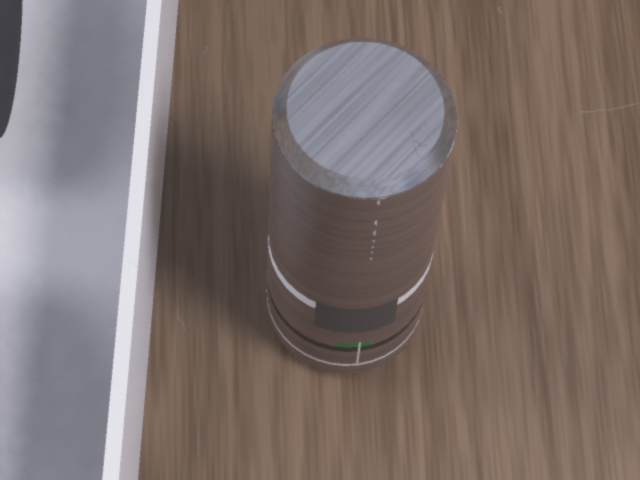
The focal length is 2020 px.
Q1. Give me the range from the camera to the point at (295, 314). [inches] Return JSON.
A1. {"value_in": 25.6}

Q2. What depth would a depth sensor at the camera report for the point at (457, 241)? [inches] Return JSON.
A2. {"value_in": 27.8}

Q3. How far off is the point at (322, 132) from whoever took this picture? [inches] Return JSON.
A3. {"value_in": 22.4}

